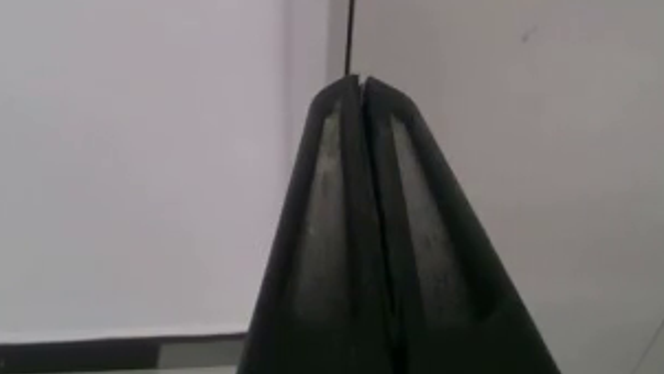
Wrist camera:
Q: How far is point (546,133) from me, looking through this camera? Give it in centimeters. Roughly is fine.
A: 43
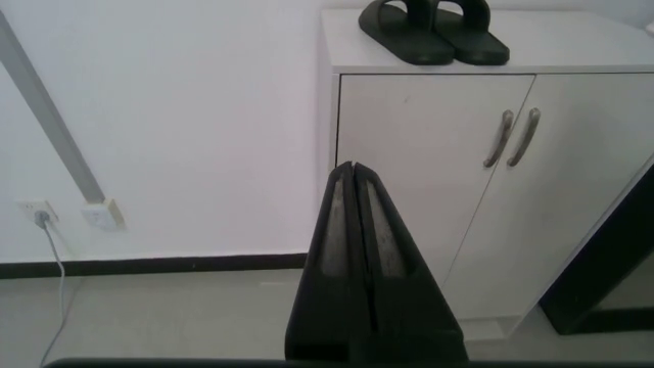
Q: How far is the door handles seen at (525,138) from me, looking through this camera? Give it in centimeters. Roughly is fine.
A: 52
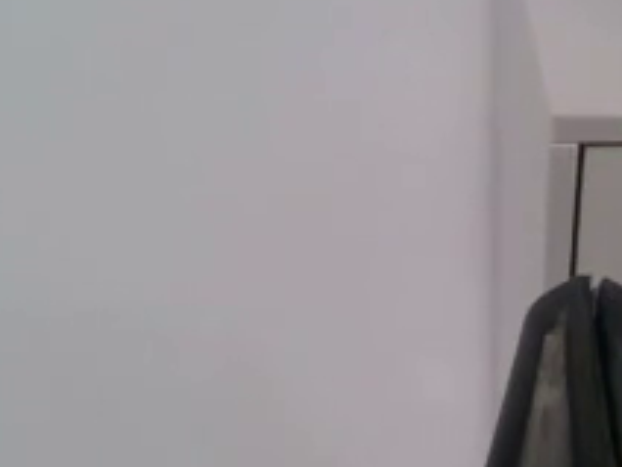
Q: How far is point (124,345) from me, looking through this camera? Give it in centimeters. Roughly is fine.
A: 81
